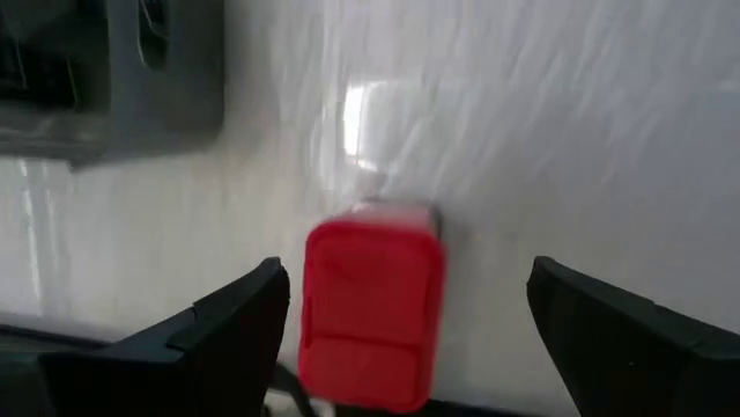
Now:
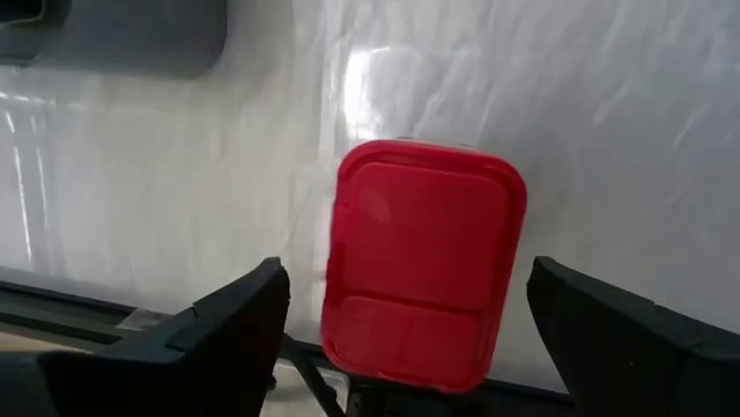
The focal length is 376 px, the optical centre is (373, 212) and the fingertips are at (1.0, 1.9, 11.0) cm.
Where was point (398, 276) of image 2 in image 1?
[352, 323]
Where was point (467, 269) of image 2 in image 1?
[403, 316]
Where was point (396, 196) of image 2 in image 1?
[349, 261]
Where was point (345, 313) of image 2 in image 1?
[314, 351]
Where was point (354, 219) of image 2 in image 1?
[319, 278]
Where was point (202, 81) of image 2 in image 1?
[208, 150]
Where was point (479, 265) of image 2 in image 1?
[411, 313]
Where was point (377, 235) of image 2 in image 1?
[337, 290]
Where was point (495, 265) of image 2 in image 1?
[423, 313]
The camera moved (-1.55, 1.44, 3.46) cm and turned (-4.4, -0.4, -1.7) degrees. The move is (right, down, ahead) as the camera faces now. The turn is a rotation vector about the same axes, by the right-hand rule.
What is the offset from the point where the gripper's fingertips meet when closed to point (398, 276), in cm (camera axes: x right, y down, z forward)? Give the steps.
Match in image 1: (352, 323)
Lens distortion: small
Without the rotation = (352, 323) rotated by (4.4, 0.4, 1.7) degrees = (352, 292)
Disparity in x = 352 - 398 = -46 px
Pixels from centre = 352 - 373 = -21 px
Depth = (focal length · move right - pixels from centre · move ahead) / disparity = (376 · (-1.55) - (-21) · 3.46) / (-46) = (-582.8 - (-72.66)) / (-46) = -510.14 / (-46) = 11.1 cm
Right of the camera = (x - centre x) · depth / focal length = (398 - 373) · 11.1 / 376 = 0.7 cm
Down from the camera = (y - centre y) · depth / focal length = (276 - 212) · 11.1 / 376 = 1.9 cm
From the fingertips = (right, down, depth) - fingertips = (0.7, 1.9, 11.1) - (1.0, 1.9, 11.0) = (-0.3, 0.0, 0.1) cm
Would closing now pinch that exact spot? yes
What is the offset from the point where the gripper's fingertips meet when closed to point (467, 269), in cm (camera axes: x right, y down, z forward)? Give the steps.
Match in image 1: (403, 316)
Lens distortion: small
Without the rotation = (403, 316) rotated by (4.4, 0.4, 1.7) degrees = (402, 286)
Disparity in x = 402 - 467 = -65 px
Pixels from centre = 402 - 373 = 29 px
Depth = (focal length · move right - pixels from centre · move ahead) / disparity = (376 · (-1.55) - 29 · 3.46) / (-65) = (-582.8 - 100.34) / (-65) = -683.14 / (-65) = 10.5 cm
Right of the camera = (x - centre x) · depth / focal length = (467 - 373) · 10.5 / 376 = 2.6 cm
Down from the camera = (y - centre y) · depth / focal length = (269 - 212) · 10.5 / 376 = 1.6 cm
From the fingertips = (right, down, depth) - fingertips = (2.6, 1.6, 10.5) - (1.0, 1.9, 11.0) = (1.6, -0.3, -0.5) cm
Would closing now pinch that exact spot? yes
